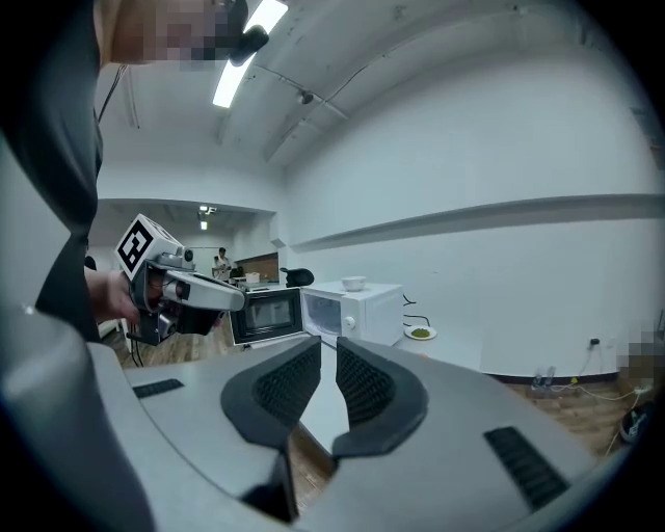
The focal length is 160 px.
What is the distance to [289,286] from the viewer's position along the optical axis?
1.346 metres

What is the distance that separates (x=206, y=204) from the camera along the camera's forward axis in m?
2.096

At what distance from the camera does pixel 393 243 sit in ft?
5.131

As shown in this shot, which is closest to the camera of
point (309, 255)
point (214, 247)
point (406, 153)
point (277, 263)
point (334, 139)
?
point (406, 153)

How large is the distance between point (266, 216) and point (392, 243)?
11.192 feet

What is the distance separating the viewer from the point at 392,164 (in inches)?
53.37

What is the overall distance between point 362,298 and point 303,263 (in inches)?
94.43

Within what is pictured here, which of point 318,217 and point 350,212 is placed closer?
point 350,212

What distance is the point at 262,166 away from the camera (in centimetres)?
260.7

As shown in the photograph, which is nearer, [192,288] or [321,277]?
[192,288]

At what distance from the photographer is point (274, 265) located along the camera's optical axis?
12.056 feet

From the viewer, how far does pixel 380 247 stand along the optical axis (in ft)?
5.497

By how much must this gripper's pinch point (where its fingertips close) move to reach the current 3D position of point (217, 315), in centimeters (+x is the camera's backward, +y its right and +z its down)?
(-7.9, -15.0, 2.2)

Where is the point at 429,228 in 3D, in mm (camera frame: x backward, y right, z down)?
(-1285, 915, -311)

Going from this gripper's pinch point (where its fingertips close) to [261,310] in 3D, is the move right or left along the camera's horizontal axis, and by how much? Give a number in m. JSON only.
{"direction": "left", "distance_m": 0.325}

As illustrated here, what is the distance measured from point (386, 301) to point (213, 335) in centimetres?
296.0

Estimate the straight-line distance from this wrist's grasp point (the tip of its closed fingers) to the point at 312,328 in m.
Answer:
0.714

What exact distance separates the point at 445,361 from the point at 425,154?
5.050 feet

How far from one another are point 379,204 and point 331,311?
3.952 ft

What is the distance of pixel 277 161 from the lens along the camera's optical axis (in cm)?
271.3

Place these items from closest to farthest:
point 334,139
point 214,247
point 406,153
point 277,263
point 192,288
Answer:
point 192,288
point 406,153
point 334,139
point 277,263
point 214,247

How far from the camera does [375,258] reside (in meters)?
1.731

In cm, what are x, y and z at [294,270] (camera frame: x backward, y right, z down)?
(-124.8, -28.6, 7.0)

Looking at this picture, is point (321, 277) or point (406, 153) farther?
point (321, 277)

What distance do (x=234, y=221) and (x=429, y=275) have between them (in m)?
6.333

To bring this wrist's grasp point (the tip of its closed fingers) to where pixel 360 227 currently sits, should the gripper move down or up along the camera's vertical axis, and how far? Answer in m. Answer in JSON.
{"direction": "up", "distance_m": 0.440}

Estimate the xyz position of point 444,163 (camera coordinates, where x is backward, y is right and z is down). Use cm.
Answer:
(-100.7, 94.8, -81.6)
